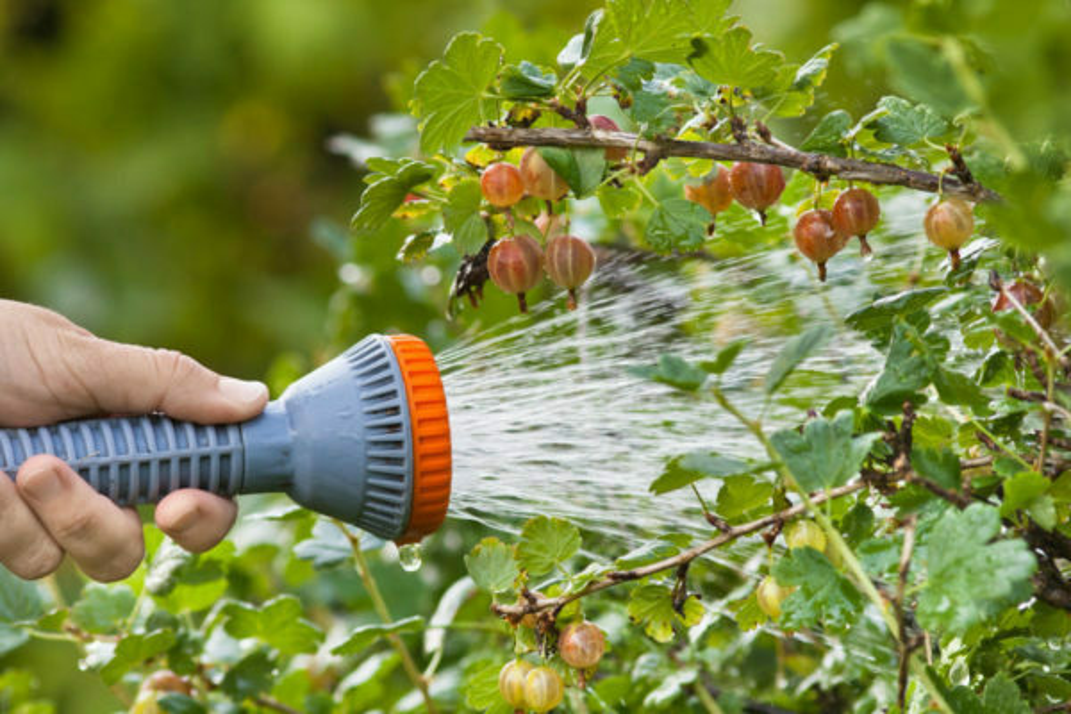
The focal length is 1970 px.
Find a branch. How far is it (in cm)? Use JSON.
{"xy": [738, 154], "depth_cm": 64.5}
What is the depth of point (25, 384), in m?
0.780
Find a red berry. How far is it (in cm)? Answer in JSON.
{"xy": [516, 266], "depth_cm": 67.9}
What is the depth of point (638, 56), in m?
0.642
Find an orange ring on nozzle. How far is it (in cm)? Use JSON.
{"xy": [425, 438], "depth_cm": 68.9}
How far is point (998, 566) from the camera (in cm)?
54.0
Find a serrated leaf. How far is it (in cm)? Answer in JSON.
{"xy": [971, 570], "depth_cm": 54.4}
